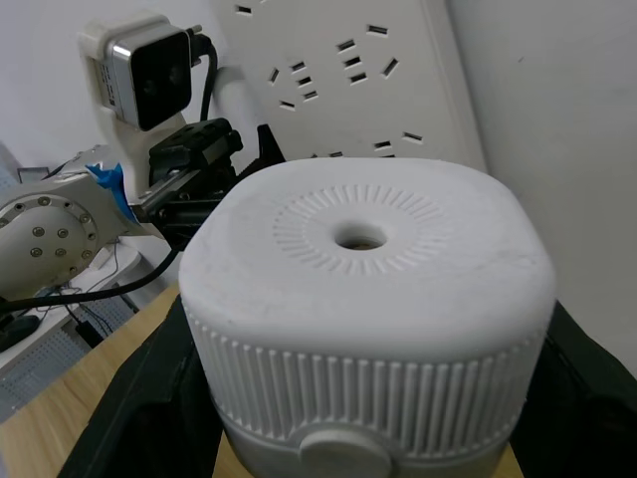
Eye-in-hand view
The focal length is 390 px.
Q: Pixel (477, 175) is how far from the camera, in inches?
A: 3.0 inches from the camera.
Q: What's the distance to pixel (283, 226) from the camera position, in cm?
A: The camera is 6.7 centimetres from pixel (283, 226).
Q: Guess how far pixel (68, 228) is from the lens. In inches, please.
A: Roughly 8.8 inches from the viewpoint.
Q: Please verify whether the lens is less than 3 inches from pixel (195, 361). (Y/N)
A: Y.
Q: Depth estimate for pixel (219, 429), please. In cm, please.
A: Close to 7.3 centimetres.
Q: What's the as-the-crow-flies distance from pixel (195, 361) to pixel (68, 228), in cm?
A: About 20.4 centimetres, straight-line.
